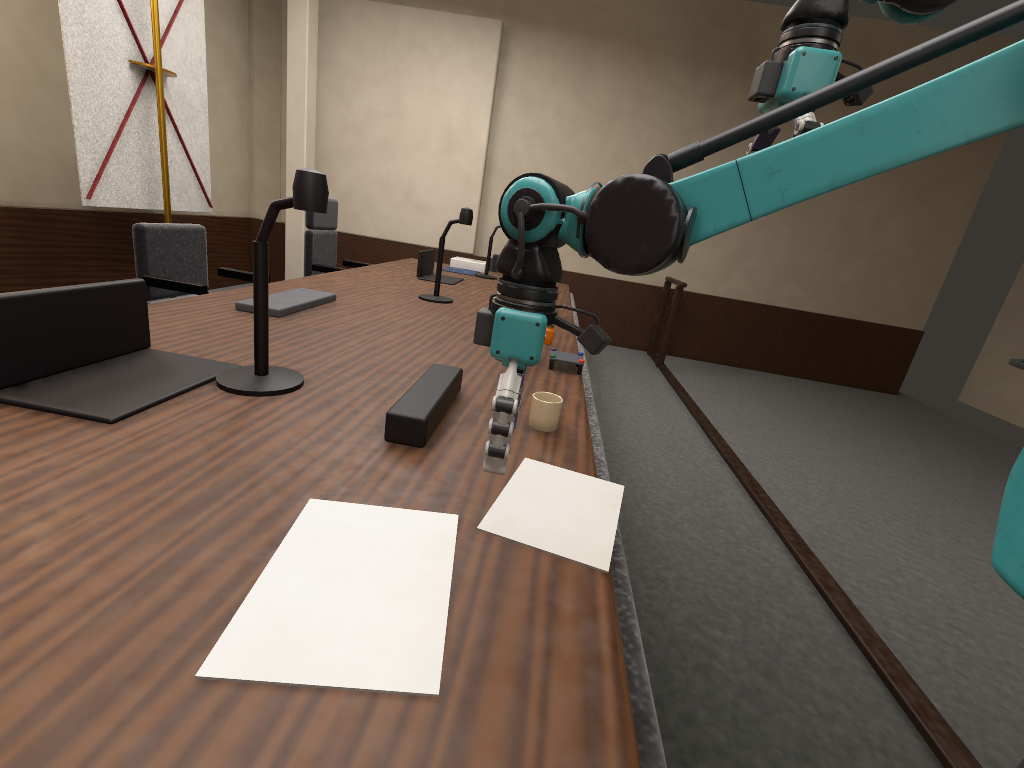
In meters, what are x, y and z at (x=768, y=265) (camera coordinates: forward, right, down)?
(6.075, 3.232, -1.493)

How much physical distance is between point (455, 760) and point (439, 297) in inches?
107.15

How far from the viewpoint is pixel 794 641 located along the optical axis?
1.813 meters

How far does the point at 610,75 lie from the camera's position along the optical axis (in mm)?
5622

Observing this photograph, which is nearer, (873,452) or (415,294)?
(415,294)

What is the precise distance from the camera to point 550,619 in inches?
27.46

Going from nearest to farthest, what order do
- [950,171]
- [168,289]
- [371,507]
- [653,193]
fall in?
[653,193] → [371,507] → [168,289] → [950,171]

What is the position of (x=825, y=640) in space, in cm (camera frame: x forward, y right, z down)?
(184.3, 119.9, 98.1)

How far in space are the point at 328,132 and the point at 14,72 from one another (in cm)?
288.5

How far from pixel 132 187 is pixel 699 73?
5.794m

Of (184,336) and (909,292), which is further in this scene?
(909,292)

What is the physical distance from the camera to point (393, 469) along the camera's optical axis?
3.359 ft

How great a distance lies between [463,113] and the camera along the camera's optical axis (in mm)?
5727

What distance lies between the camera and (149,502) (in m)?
0.802

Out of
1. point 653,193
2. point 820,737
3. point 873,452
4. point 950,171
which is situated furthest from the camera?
point 950,171

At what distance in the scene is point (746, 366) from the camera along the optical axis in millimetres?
6301

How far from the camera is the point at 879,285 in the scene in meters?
6.020

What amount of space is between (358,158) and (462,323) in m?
4.577

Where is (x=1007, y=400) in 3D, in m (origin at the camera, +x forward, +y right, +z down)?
(5.854, 6.017, 0.200)

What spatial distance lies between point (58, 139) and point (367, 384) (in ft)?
14.877

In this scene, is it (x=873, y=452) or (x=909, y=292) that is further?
(x=909, y=292)

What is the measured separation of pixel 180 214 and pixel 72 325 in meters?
5.032

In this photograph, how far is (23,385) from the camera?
1.089 m
